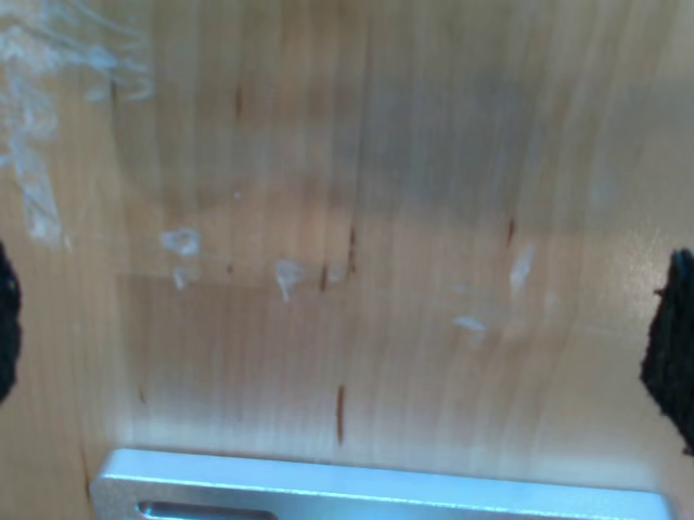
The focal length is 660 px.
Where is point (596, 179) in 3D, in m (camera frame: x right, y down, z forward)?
(0.041, -0.013, 0.113)

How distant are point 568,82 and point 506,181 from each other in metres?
0.019

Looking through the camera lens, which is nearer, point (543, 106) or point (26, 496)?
point (543, 106)

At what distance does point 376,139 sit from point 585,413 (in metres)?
0.073

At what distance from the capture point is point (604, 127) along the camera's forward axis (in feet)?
0.357

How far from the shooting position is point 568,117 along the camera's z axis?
0.356ft

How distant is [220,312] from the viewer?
0.435 feet

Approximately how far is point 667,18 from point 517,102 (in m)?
0.025

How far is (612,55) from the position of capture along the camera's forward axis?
4.07 inches

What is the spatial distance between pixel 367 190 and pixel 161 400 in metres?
0.068

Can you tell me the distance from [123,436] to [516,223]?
10.0cm

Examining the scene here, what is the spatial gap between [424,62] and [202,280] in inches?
2.32

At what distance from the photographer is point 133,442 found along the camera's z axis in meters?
0.152

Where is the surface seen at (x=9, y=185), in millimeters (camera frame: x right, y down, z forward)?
(-63, -13, 122)

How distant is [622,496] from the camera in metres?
0.147

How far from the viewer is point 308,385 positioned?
0.460 feet

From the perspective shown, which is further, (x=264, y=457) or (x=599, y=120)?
(x=264, y=457)

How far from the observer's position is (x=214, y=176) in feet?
0.387

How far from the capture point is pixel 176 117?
11.3cm

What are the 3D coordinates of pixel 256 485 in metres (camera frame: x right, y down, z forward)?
(-0.022, 0.050, 0.146)
